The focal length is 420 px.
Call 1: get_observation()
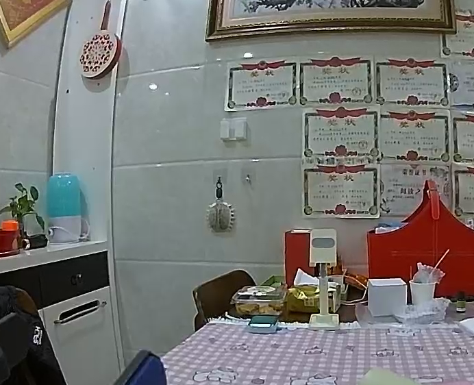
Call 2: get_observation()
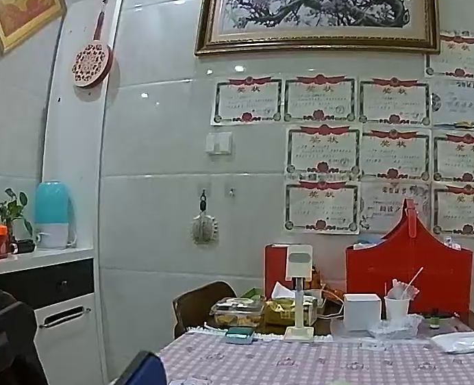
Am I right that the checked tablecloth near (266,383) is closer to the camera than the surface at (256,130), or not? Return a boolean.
true
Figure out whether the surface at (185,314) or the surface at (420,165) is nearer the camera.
the surface at (185,314)
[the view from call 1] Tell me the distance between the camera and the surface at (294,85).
1.53 m
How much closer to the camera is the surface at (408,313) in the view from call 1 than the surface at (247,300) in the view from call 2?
0.25 m
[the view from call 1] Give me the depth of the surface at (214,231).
1.61 m
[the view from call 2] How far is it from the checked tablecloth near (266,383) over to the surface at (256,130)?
1.06 m
